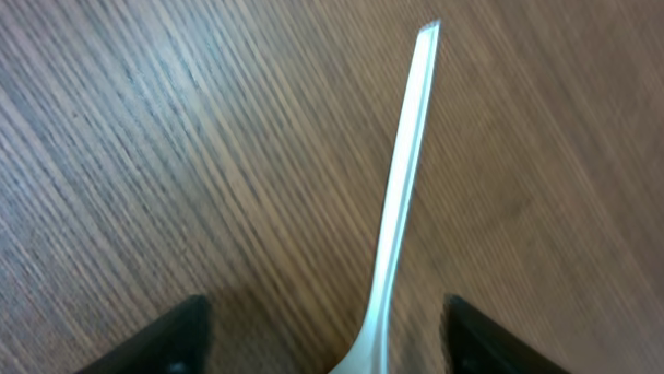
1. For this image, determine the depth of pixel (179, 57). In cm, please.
approx. 10.5 centimetres
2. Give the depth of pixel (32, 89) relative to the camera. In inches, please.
approx. 3.6 inches
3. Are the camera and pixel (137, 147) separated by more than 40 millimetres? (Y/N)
Y
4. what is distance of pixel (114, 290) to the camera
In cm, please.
approx. 9.4 centimetres
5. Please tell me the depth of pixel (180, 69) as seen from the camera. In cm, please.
approx. 10.5 centimetres
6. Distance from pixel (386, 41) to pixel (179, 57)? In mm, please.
approx. 70 millimetres
